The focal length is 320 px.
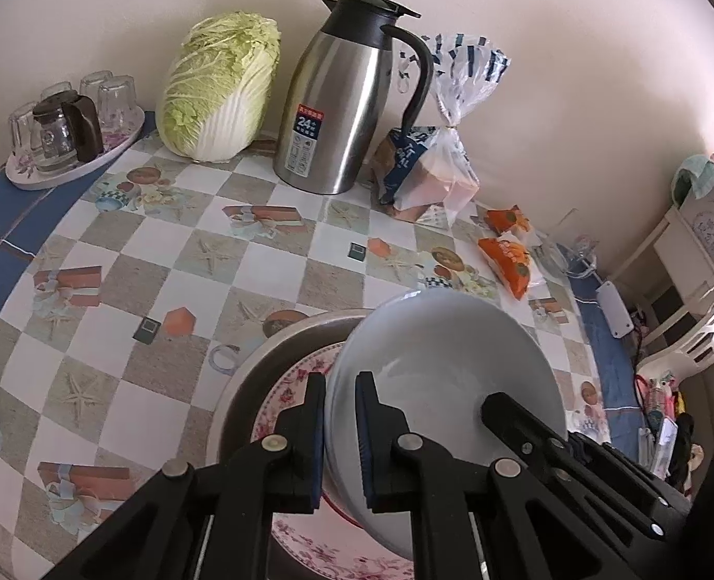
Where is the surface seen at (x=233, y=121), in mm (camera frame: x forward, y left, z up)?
(332, 148, 208)

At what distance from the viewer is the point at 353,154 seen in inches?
15.64

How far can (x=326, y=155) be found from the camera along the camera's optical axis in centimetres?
38.0

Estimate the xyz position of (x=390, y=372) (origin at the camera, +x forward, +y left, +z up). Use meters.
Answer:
(0.150, -0.016, -0.039)

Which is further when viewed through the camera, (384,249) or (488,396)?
(384,249)

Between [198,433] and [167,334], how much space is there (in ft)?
0.303

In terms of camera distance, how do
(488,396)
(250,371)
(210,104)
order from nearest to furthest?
1. (488,396)
2. (250,371)
3. (210,104)

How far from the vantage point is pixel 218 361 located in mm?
247

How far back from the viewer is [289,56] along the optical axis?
0.385 meters

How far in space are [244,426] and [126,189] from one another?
0.341m

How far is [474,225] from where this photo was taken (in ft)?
1.666

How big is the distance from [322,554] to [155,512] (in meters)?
0.155

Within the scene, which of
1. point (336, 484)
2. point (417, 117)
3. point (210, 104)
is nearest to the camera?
point (336, 484)

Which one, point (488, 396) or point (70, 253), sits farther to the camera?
point (70, 253)

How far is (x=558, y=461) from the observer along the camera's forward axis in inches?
3.61

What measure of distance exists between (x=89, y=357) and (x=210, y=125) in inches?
11.50

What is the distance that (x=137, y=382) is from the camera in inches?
8.18

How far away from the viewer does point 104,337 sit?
0.215m

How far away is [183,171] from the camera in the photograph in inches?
14.40

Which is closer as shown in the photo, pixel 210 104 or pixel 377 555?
pixel 377 555

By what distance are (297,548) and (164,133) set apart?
44.8 centimetres

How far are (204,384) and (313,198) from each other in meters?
0.278

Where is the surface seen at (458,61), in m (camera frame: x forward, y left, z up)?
(0.294, -0.126, 0.271)
